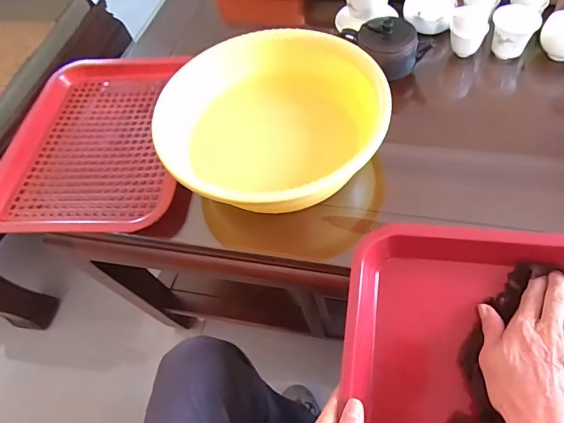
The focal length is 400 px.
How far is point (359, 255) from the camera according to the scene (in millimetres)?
427

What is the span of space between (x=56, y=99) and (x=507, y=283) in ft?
2.330

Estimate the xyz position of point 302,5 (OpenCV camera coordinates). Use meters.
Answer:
(0.046, -0.403, 0.785)

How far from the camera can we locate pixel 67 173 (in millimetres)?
600

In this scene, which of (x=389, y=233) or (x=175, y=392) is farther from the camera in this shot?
(x=175, y=392)

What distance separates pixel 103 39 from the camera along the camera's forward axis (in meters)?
1.121

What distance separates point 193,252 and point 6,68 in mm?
774

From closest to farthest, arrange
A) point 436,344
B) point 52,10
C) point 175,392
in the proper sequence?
point 436,344 < point 175,392 < point 52,10

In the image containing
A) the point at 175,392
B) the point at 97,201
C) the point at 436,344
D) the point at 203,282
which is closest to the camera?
the point at 436,344

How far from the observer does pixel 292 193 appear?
0.452 metres

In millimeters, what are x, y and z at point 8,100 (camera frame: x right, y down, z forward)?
(-548, -227, 905)

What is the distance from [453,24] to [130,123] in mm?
517

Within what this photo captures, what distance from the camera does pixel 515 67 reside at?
0.617 metres

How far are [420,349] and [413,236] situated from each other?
5.25 inches

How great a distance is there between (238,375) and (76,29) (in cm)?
91.6

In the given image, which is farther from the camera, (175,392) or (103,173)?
(103,173)

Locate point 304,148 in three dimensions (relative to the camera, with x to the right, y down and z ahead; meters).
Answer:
(0.036, -0.090, 0.567)

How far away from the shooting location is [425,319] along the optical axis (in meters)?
0.447

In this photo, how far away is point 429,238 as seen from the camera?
431 mm

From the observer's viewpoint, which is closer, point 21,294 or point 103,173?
point 103,173

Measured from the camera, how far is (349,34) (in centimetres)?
62.4

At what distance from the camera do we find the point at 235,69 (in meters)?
0.565

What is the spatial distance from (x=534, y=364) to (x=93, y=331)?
1163 mm
